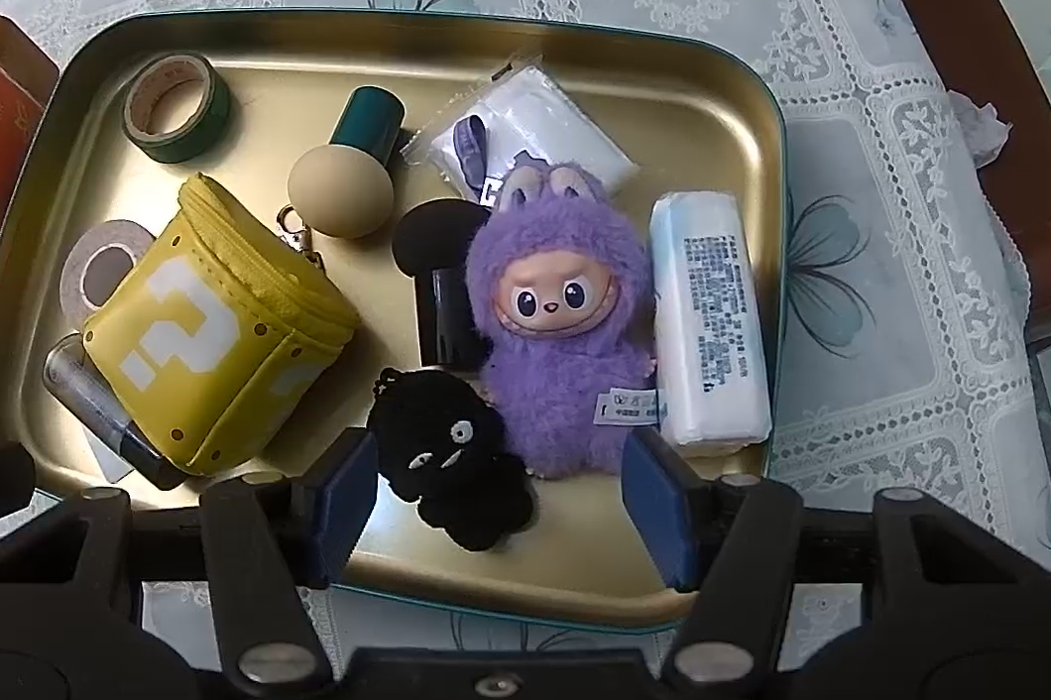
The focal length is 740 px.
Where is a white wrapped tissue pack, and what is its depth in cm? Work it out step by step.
Location: (708, 321)
Endpoints: (655, 325), (759, 319)
Span in pixels = sqrt((759 - 655)^2 + (325 - 319)^2) = 104 px
Physical span: about 3.0 cm
Depth = focal length * physical span / span in pixels = 740 * 3.0 / 104 = 21.3 cm
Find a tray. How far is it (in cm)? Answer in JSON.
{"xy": [751, 123], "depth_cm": 26.7}
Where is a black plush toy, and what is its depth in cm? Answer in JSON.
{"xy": [450, 470], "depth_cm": 21.5}
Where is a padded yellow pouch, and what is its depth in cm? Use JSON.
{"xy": [215, 321], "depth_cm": 20.1}
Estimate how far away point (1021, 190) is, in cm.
56.8
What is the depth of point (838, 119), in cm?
27.6
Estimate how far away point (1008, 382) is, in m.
0.232
